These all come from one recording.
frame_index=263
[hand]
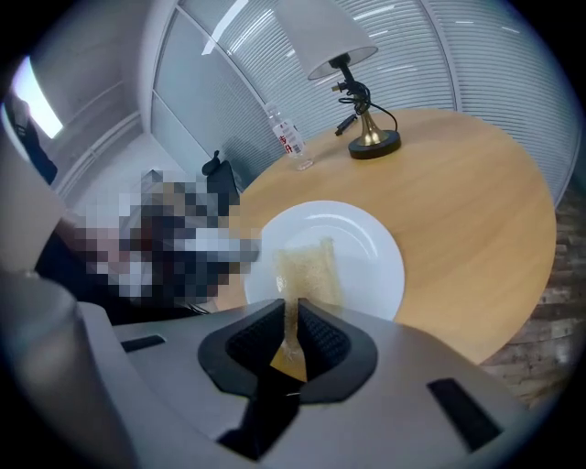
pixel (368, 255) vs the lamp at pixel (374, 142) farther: the lamp at pixel (374, 142)
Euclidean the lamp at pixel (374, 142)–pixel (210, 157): 1956 mm
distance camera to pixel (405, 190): 168 mm
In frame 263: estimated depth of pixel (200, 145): 1400 mm
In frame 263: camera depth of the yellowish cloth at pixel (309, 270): 118 mm
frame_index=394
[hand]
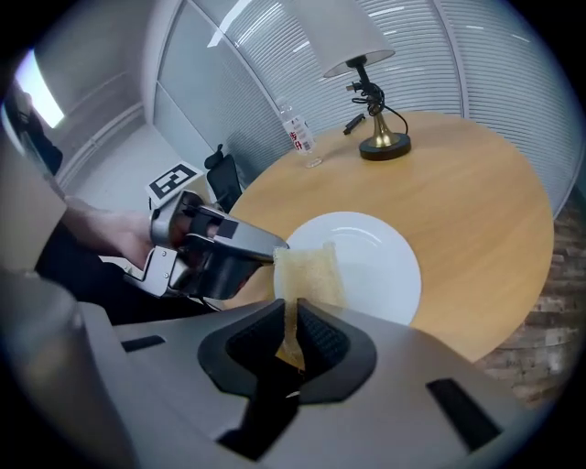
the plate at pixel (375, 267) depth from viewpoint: 136 mm
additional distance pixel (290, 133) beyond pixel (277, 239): 216 mm
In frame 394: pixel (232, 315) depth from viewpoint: 69 mm
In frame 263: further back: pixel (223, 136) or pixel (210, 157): pixel (210, 157)
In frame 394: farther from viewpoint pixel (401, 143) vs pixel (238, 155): pixel (238, 155)
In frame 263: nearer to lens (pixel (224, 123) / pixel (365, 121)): pixel (365, 121)
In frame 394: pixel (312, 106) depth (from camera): 705 mm
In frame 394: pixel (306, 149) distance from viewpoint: 384 mm
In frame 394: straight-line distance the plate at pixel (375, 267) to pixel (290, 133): 411 mm
